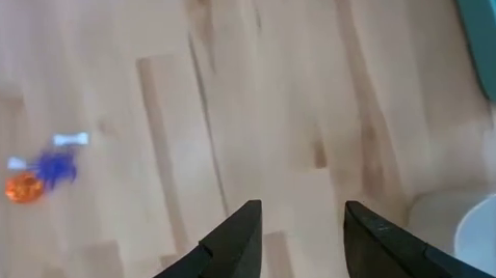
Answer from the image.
If the gripper moves right in the camera's view, relative to the orange trinket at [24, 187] is it heading away from it or toward it? -> away from it
Of the two sideways gaps around the orange trinket, is the gap to the left border the smaller one? -> yes
